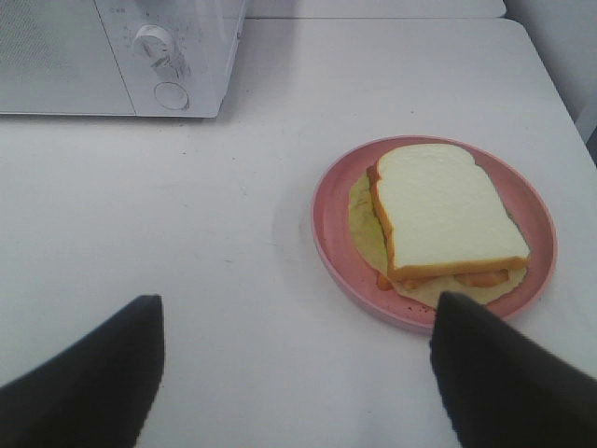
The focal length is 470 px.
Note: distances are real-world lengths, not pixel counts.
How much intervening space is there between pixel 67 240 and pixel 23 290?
0.057m

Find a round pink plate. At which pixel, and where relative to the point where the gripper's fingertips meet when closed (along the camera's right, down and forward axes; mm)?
[328, 217], offset (28, -20, 314)

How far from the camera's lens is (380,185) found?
1.338 feet

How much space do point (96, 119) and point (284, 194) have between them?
25.4cm

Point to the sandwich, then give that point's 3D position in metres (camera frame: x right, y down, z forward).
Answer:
(448, 217), at (0.123, 0.010, 0.383)

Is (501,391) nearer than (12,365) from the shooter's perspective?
Yes

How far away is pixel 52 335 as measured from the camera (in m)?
0.380

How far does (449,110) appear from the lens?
1.804ft

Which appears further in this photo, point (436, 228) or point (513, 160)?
point (513, 160)

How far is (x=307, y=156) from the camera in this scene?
0.505 m

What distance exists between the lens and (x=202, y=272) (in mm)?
415

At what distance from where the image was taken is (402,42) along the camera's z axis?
64.3cm

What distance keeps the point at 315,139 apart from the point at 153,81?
183 millimetres

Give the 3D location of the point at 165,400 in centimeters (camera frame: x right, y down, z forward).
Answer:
(-9.7, 14.3, 34.5)

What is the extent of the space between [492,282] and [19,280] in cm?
40.4

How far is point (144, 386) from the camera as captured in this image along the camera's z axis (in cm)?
10.5

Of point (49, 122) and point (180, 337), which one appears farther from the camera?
point (49, 122)

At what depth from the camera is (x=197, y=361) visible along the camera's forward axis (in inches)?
14.31

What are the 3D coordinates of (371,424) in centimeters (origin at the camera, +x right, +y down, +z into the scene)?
(5.2, 15.4, 33.2)
